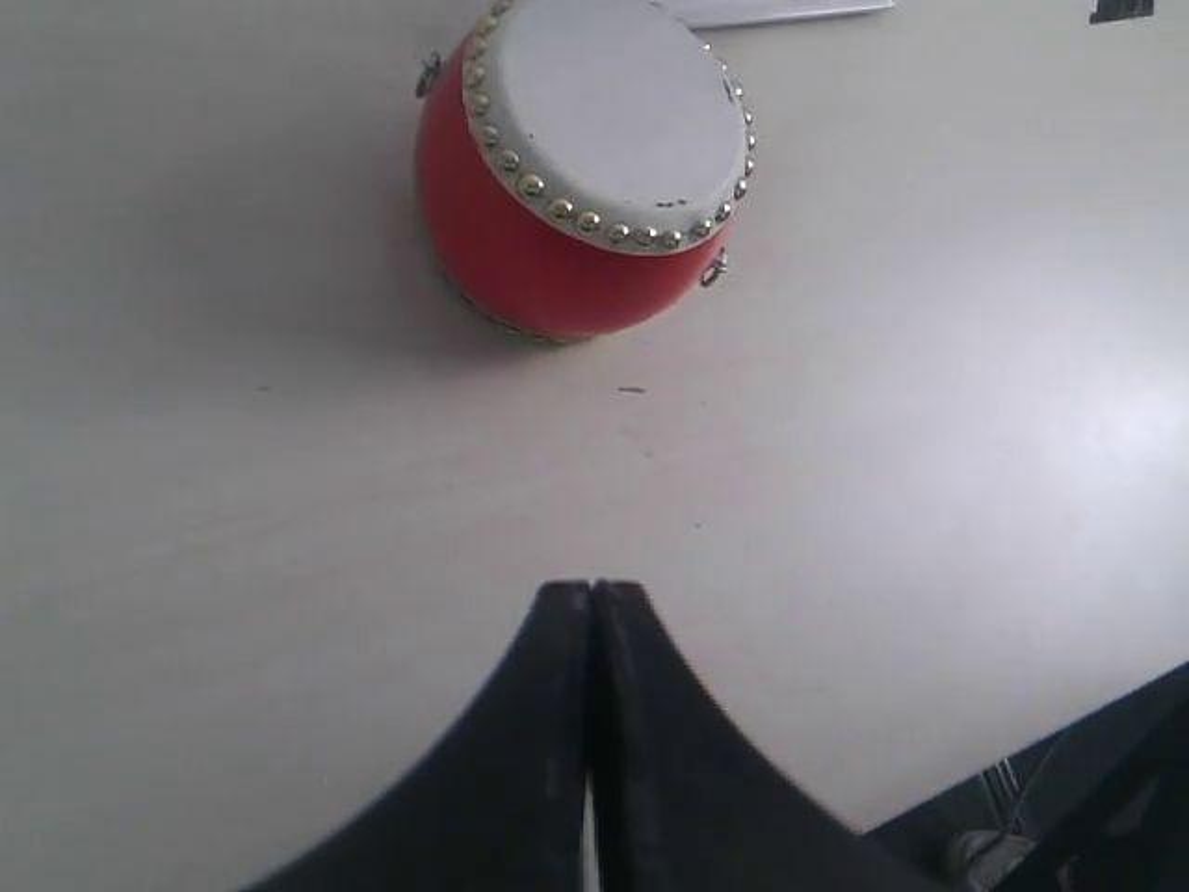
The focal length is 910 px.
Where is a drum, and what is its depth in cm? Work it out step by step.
Position in the image: (587, 140)
Edges: (417, 170), (751, 170)
Size in pixels = 751 - 417 = 334 px
Actual size ≈ 13.5 cm
Depth = focal length * actual size / size in pixels = 910 * 13.5 / 334 = 36.8 cm
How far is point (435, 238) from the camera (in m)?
0.386
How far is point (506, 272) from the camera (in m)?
0.364
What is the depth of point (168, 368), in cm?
36.1
